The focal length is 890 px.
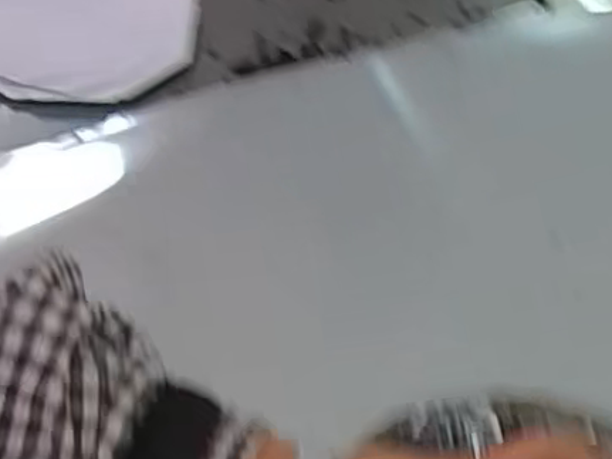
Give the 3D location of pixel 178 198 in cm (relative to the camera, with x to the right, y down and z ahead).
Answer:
(-9.4, -2.3, 64.5)

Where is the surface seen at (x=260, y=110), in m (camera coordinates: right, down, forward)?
(-0.033, -0.085, 0.633)

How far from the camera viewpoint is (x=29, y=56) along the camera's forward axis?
0.637 m

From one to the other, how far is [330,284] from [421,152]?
11.6cm

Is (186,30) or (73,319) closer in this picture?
(73,319)

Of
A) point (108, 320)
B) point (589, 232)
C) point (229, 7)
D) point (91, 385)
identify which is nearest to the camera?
point (91, 385)

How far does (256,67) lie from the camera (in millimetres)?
659

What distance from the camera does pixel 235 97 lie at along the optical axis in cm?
63.4

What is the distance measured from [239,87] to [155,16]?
0.288 ft

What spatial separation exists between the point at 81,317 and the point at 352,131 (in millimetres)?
316

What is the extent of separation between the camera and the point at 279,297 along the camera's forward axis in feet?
2.170

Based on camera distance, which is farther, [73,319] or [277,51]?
[277,51]

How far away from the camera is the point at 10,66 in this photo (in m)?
0.633

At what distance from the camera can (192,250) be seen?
25.83 inches

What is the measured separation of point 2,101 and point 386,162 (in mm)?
281

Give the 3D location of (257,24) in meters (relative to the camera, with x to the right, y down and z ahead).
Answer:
(-0.037, -0.157, 0.677)

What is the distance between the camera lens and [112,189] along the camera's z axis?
63.9 cm

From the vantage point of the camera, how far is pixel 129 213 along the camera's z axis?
0.644m

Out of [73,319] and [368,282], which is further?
[368,282]

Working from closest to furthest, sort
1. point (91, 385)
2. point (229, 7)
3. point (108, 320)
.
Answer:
point (91, 385) → point (108, 320) → point (229, 7)

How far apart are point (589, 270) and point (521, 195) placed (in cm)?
6.6

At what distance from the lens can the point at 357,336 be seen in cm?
65.7

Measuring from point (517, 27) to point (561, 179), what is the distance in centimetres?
11.8
